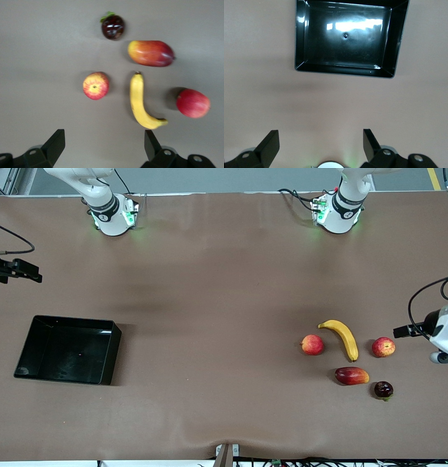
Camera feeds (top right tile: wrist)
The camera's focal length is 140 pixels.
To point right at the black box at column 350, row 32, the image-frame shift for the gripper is up.
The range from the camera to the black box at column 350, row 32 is 51.6 cm.
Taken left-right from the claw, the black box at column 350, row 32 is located 8.5 cm to the right.
